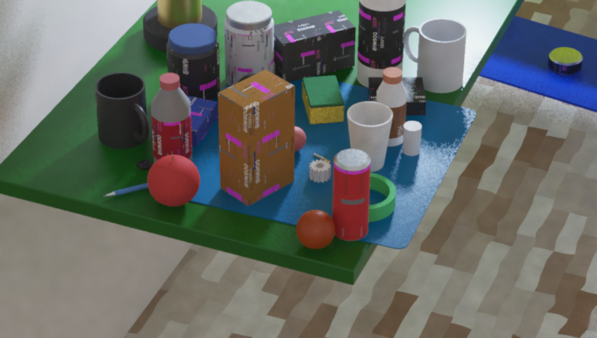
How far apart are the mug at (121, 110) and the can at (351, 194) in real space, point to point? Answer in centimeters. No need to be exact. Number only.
43

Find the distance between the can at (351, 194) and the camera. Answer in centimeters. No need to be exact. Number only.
245

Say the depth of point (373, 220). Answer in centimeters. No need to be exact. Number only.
255

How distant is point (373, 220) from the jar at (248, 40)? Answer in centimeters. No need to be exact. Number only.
41

